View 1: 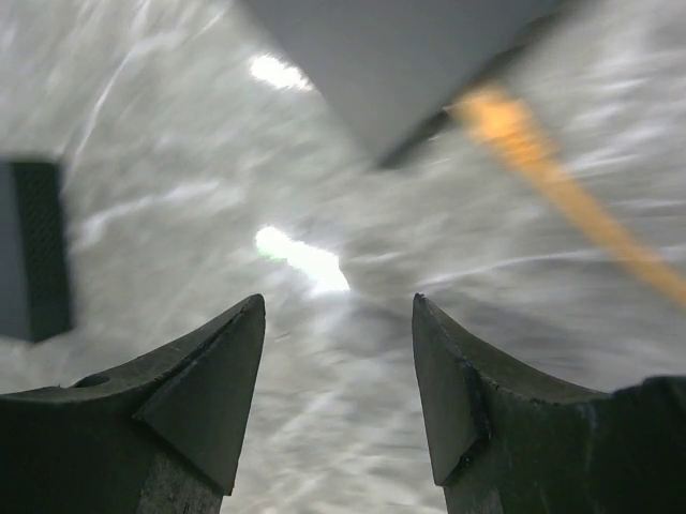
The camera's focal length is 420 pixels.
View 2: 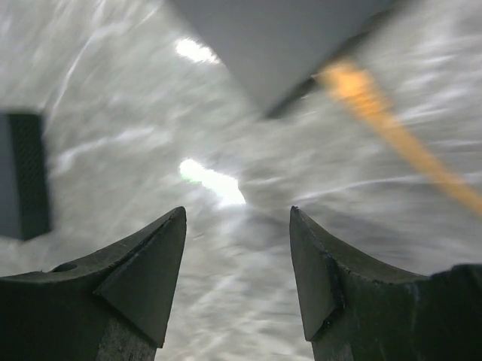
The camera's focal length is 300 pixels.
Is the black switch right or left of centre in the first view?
Left.
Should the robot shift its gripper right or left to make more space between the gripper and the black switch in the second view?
Right.
